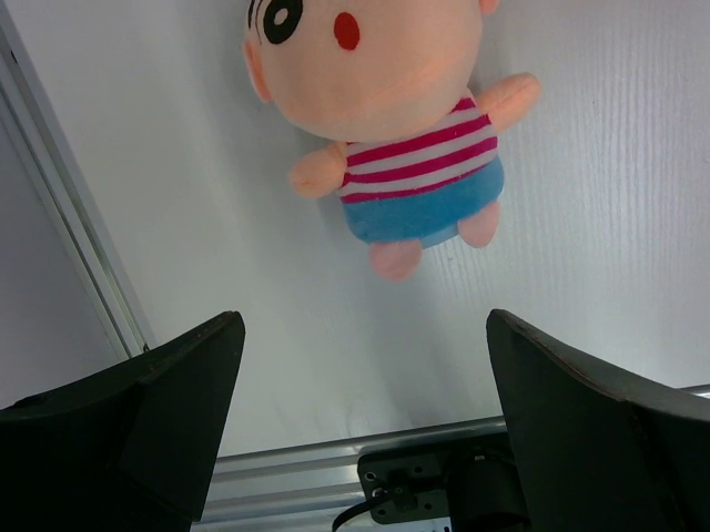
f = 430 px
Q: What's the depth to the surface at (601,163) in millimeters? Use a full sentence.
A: The distance between the lens and the surface at (601,163) is 268 millimetres.
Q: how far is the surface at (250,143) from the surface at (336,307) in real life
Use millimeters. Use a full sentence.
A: The vector from the surface at (336,307) to the surface at (250,143) has a length of 128 millimetres.
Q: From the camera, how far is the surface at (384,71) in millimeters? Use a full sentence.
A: The z-distance from the camera to the surface at (384,71) is 179 millimetres.
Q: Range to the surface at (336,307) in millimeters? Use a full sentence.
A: The camera is separated from the surface at (336,307) by 316 millimetres.
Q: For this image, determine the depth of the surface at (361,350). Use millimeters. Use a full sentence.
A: The distance from the camera to the surface at (361,350) comes out to 327 millimetres.
